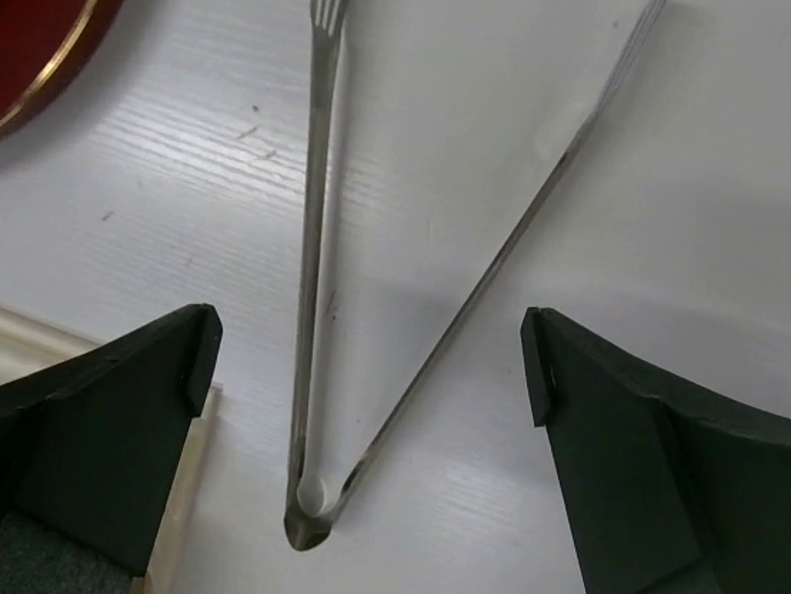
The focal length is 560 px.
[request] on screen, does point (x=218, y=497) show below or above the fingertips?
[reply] below
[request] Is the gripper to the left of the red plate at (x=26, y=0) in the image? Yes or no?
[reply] no
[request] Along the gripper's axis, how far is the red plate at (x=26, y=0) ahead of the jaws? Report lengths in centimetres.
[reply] 17.4 cm
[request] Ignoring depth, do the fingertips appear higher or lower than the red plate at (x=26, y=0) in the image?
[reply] lower
